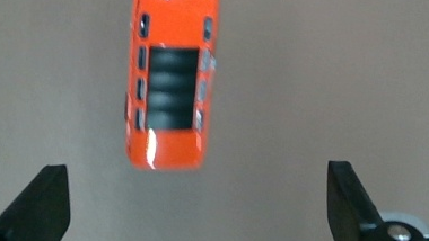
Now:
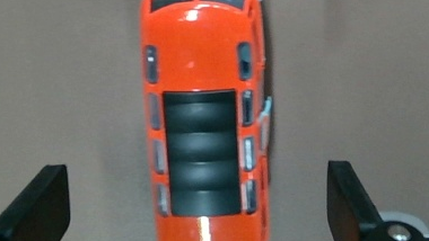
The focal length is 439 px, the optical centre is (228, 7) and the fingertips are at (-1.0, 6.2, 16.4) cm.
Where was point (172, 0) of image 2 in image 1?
out of view
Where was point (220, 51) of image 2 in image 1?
[193, 21]
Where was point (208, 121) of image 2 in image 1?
[178, 67]
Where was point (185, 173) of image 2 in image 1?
[157, 100]
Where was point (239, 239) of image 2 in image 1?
[188, 147]
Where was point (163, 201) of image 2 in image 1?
[139, 118]
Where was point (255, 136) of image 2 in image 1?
[207, 80]
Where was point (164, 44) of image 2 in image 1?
[154, 13]
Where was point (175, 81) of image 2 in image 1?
[159, 39]
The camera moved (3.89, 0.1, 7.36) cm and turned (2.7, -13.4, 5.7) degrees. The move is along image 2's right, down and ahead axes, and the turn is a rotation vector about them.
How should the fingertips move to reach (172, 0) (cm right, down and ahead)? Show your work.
Same point in image 1: out of view, so can't triangulate
Depth by eye ≈ 15.6 cm
Right of the camera = (x - centre x) * depth / focal length = (172 - 228) * 15.6 / 439 = -2.0 cm
Down from the camera = (y - centre y) * depth / focal length = (0 - 7) * 15.6 / 439 = -0.2 cm
From the fingertips = (right, down, depth) - fingertips = (-2.0, -0.2, 15.6) - (-1.0, 6.2, 16.4) = (-1.0, -6.4, -0.8) cm
Between the fingers? no
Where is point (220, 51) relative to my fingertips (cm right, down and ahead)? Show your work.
Same point in image 1: (193, 21)
Lens distortion: small
With the camera's turn undone = (193, 21) rotated by (-2.7, 13.4, -5.7) degrees = (299, 40)
Disparity in x = 299 - 220 = 79 px
Pixels from centre = 299 - 228 = 71 px
Depth = (focal length * move right - pixels from centre * move ahead) / disparity = (439 * 3.89 - 71 * 7.36) / 79 = (1707.71 - 522.56) / 79 = 1185.15 / 79 = 15.0 cm
Right of the camera = (x - centre x) * depth / focal length = (220 - 228) * 15.0 / 439 = -0.3 cm
Down from the camera = (y - centre y) * depth / focal length = (51 - 7) * 15.0 / 439 = 1.5 cm
From the fingertips = (right, down, depth) - fingertips = (-0.3, 1.5, 15.0) - (-1.0, 6.2, 16.4) = (0.7, -4.7, -1.4) cm
Between the fingers? no
